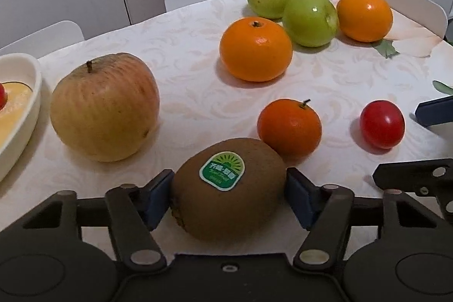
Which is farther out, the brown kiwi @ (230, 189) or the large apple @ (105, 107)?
the large apple
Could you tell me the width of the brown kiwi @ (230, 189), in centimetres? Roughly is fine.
6 cm
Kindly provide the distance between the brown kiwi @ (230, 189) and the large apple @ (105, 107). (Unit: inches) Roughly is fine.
3 in
